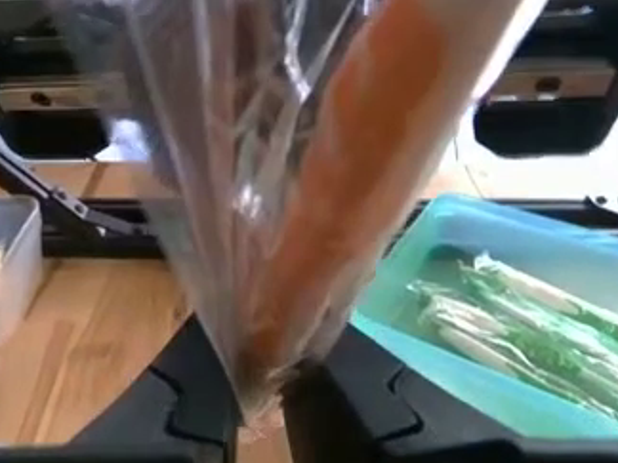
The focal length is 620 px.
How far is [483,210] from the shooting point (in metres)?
0.545

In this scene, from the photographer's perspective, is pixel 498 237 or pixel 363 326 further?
pixel 498 237

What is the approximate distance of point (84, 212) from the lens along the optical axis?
52.4 centimetres

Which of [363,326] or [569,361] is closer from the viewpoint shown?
[363,326]

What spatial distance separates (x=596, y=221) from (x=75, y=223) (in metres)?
0.469

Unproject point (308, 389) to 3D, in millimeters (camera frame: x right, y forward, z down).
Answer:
(-1, 80, 20)

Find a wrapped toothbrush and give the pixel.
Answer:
[346,149]

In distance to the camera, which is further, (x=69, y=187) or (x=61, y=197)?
(x=69, y=187)

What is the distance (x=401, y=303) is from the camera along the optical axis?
1.609 feet

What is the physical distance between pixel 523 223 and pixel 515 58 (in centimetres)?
38.2

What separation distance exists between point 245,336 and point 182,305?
0.422 m

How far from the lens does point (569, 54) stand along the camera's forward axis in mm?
169

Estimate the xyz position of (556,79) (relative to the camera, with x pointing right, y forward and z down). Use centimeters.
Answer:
(6.4, 17.5, -4.1)

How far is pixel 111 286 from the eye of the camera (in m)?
0.507

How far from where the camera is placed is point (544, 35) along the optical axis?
0.166 m

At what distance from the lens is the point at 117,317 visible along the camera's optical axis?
0.477 m

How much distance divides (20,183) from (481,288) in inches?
15.19

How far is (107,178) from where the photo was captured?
25.56 inches
